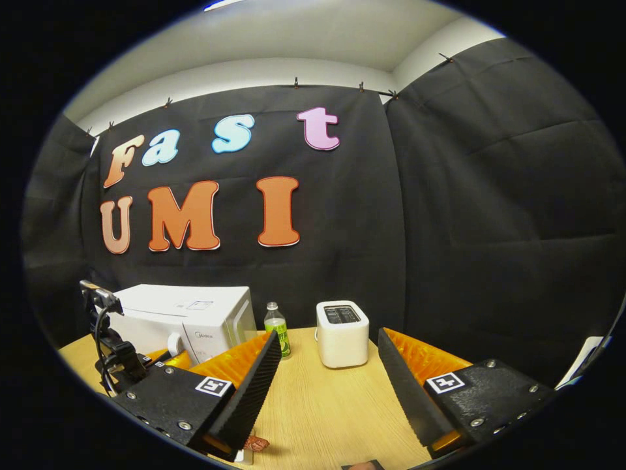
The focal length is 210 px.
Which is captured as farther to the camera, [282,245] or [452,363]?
[282,245]

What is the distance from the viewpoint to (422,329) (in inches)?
29.10

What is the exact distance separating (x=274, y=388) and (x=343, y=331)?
244mm

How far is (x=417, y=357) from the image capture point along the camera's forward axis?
0.309 feet

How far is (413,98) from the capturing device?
785mm

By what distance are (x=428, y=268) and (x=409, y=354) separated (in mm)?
785

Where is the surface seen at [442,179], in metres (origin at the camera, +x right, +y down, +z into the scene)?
(0.517, -0.261, 0.699)

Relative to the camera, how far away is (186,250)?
749mm

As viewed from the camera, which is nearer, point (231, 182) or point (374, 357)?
point (374, 357)

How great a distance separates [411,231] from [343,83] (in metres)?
1.078

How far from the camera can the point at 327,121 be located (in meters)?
0.850

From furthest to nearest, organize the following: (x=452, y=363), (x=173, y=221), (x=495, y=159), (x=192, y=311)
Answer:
(x=173, y=221) > (x=495, y=159) > (x=192, y=311) > (x=452, y=363)

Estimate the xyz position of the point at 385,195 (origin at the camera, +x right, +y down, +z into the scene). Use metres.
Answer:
(0.318, -0.199, 0.867)

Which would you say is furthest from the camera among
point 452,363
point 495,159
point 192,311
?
point 495,159

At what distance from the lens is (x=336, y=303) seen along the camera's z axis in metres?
0.622

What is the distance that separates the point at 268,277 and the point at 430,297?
669mm

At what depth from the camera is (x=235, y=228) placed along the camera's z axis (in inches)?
30.65

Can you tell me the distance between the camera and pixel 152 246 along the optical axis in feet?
2.377

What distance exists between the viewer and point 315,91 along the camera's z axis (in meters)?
0.852

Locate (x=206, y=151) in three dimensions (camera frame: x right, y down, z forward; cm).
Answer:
(-47.5, -41.6, 77.1)

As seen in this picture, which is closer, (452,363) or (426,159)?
(452,363)

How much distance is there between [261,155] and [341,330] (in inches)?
30.83

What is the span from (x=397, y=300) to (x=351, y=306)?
0.402 m
